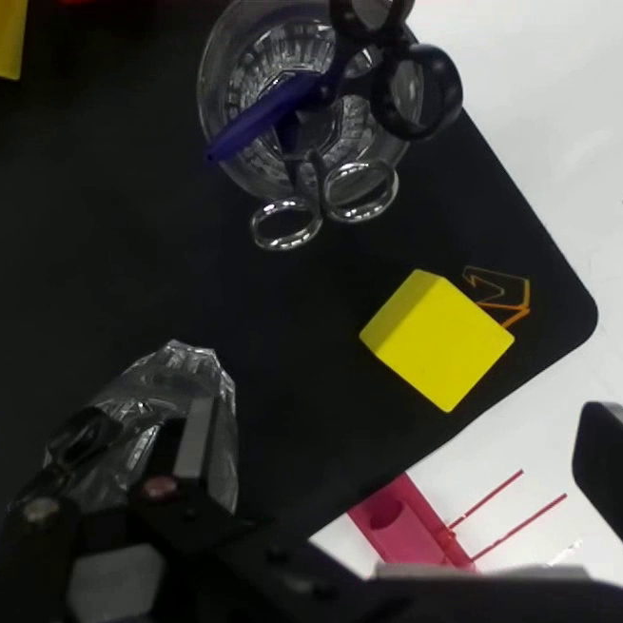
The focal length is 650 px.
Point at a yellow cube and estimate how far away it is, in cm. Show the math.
Location: (433, 336)
Opposite edges: (402, 377), (469, 299)
Span in the image = √((469 - 402)² + (377 - 299)²) = 103 px
Physical span ≈ 4.9 cm
Distance from the camera = focal length × physical span / span in the image = 650 × 4.9 / 103 = 30.9 cm
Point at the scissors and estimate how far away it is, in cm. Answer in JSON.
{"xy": [310, 91], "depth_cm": 22.1}
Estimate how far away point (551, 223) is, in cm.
35.3
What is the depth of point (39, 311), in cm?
36.9
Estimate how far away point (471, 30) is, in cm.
32.9
